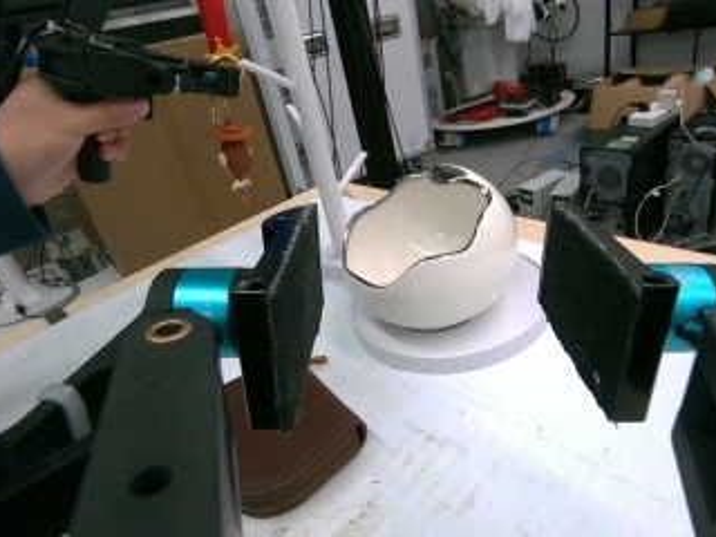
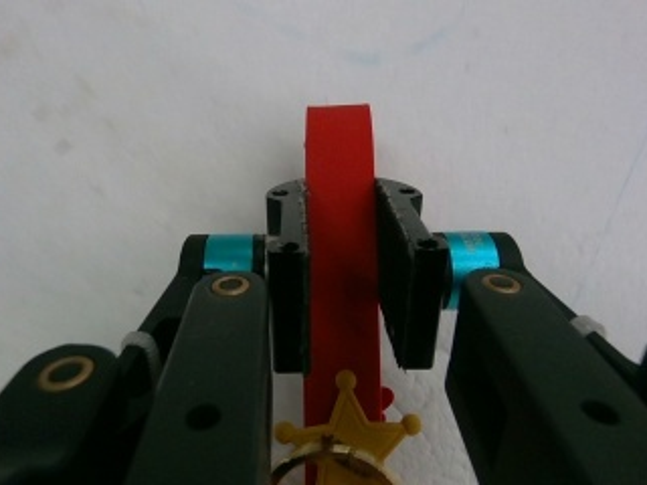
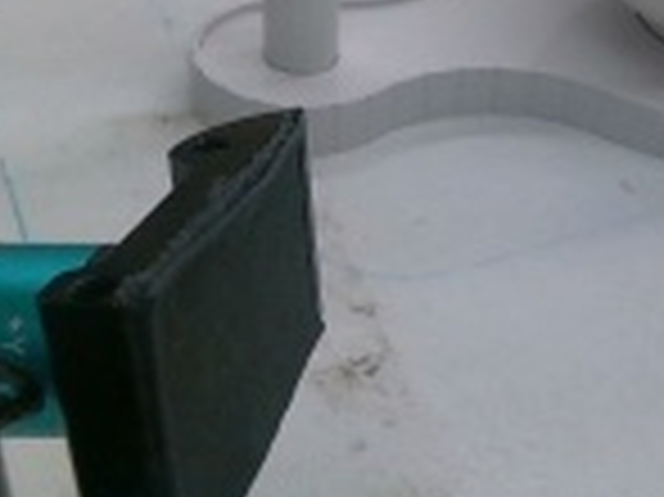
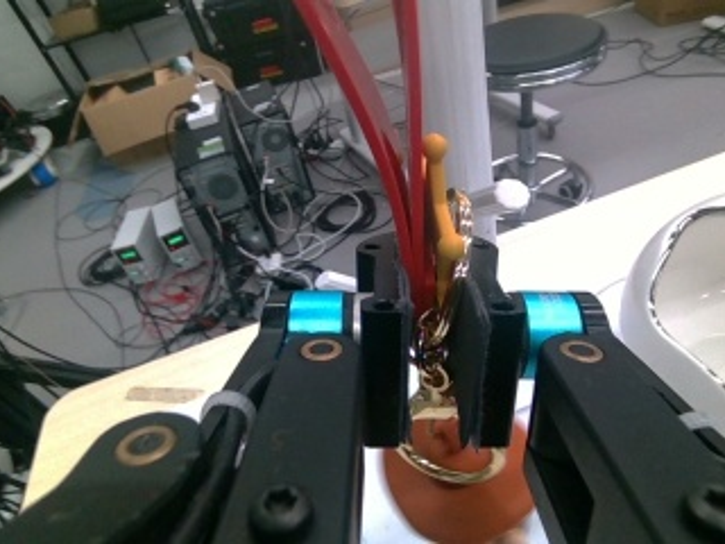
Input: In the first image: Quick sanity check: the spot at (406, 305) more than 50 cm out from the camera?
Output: No.
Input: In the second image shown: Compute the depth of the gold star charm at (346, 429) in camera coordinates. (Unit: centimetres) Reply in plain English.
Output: The distance between the lens and the gold star charm at (346, 429) is 9.2 cm.
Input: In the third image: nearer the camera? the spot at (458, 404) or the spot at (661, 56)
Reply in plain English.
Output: Looking at the spot at (458, 404) and the spot at (661, 56), what sits nearer the lens is the spot at (458, 404).
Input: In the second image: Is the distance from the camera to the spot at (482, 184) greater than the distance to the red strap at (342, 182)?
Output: Yes.
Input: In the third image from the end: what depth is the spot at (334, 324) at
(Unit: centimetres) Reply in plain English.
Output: In camera coordinates, the spot at (334, 324) has a depth of 9.9 cm.
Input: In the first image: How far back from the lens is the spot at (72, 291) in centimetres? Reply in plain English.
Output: The distance from the camera to the spot at (72, 291) comes out to 205.2 cm.
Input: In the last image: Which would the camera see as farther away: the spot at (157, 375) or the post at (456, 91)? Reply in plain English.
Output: Between the spot at (157, 375) and the post at (456, 91), the object deeper in the scene is the spot at (157, 375).
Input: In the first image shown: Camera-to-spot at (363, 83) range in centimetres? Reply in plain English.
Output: The spot at (363, 83) appears at a camera distance of 148.5 cm.
